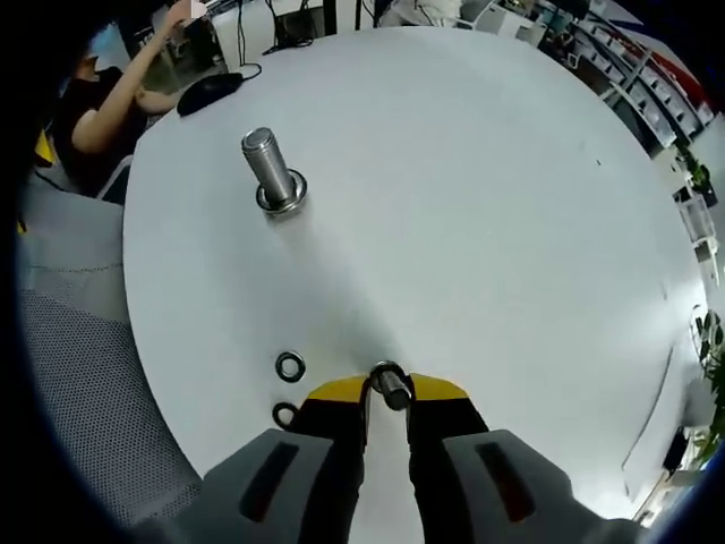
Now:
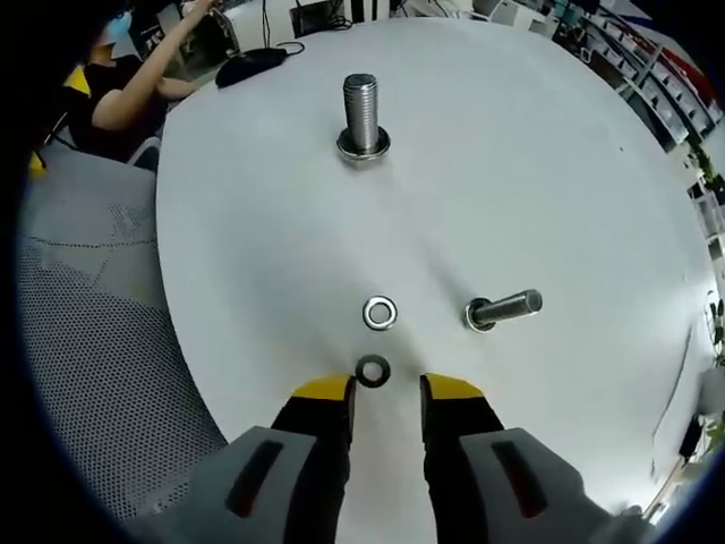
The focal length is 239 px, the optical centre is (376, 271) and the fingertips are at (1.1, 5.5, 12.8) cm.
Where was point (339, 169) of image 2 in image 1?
[261, 220]
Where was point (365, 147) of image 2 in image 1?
[283, 198]
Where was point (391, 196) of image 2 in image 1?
[320, 238]
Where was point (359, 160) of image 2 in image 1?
[278, 214]
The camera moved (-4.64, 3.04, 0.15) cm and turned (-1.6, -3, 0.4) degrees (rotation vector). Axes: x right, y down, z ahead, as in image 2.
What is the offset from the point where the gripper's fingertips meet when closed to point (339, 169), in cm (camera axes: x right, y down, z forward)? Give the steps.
Match in image 1: (261, 220)
Lens distortion: too large to triangulate
Estimated depth ≈ 15.8 cm
Right of the camera ≈ -2.7 cm
Down from the camera ≈ -7.3 cm
From the fingertips = (right, down, depth) - fingertips = (-2.7, -7.3, 15.8) - (1.1, 5.5, 12.8) = (-3.8, -12.8, 3.0) cm
Between the fingers? no
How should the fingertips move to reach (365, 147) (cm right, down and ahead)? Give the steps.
Match in image 1: (283, 198)
Lens distortion: too large to triangulate
Estimated depth ≈ 14.1 cm
Right of the camera ≈ -0.8 cm
Down from the camera ≈ -8.1 cm
From the fingertips = (right, down, depth) - fingertips = (-0.8, -8.1, 14.1) - (1.1, 5.5, 12.8) = (-1.9, -13.6, 1.3) cm
Between the fingers? no
